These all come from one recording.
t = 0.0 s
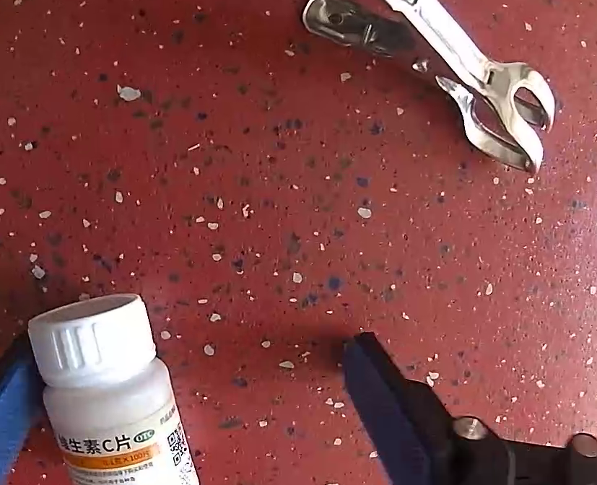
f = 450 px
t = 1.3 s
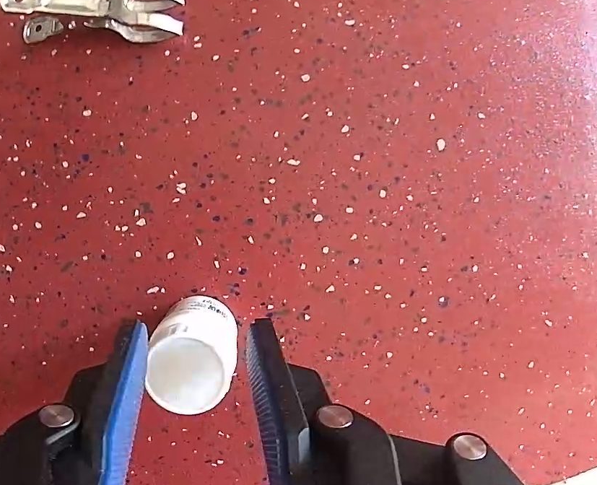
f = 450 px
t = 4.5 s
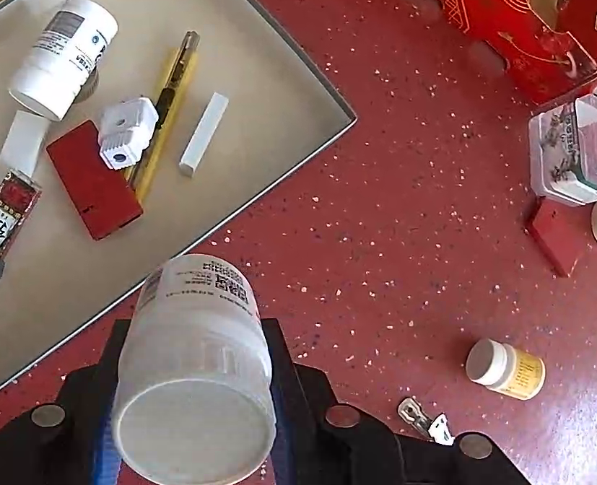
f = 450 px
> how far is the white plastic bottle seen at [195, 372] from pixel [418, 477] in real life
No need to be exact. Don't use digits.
Four centimetres.
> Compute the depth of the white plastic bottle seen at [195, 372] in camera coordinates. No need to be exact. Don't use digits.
Seven centimetres.
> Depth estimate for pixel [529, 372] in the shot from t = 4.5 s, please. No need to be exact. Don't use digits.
Twenty-nine centimetres.
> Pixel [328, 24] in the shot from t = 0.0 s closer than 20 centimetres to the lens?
Yep.
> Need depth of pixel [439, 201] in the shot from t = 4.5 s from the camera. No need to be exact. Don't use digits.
Thirty-two centimetres.
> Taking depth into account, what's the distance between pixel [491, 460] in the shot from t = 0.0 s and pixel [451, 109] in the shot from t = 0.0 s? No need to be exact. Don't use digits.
Eleven centimetres.
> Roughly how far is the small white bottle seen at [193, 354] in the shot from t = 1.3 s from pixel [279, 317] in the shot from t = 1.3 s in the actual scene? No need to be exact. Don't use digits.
Eight centimetres.
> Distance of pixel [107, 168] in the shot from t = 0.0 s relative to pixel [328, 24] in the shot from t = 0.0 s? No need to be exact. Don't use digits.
Eight centimetres.
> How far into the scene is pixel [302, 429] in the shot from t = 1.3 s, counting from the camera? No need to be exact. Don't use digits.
Seven centimetres.
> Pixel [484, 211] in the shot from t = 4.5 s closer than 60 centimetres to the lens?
Yep.
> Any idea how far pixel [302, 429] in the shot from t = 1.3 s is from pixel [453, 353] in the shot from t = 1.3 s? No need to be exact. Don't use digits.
Eighteen centimetres.
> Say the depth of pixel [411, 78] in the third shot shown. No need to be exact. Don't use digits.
Thirty-three centimetres.
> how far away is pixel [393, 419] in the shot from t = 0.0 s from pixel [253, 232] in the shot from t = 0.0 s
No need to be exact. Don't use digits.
Seven centimetres.
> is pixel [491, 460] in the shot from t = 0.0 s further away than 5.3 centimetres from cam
Yep.
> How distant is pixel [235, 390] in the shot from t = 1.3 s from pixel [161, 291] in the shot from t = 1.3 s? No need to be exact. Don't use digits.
Six centimetres.
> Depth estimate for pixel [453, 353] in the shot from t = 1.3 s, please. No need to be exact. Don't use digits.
Twenty-three centimetres.
